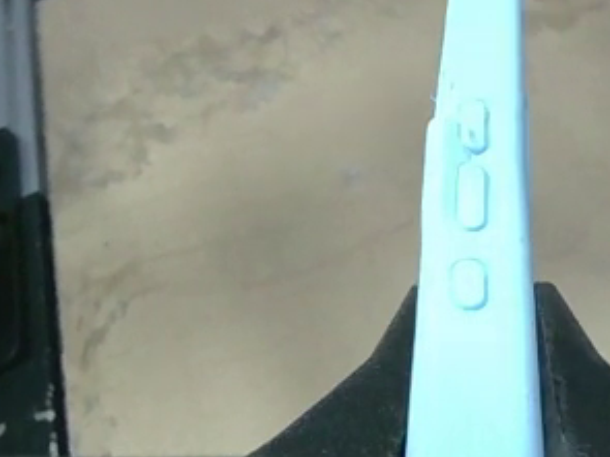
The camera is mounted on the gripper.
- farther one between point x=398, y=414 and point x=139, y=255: Point x=139, y=255
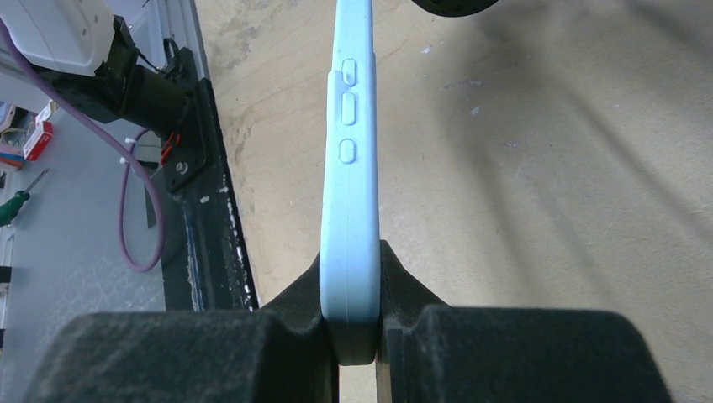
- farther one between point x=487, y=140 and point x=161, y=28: Point x=161, y=28
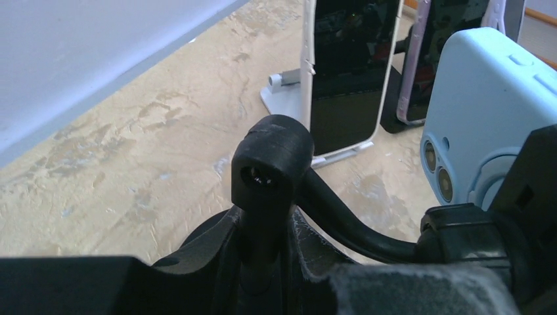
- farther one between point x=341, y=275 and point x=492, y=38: Point x=492, y=38
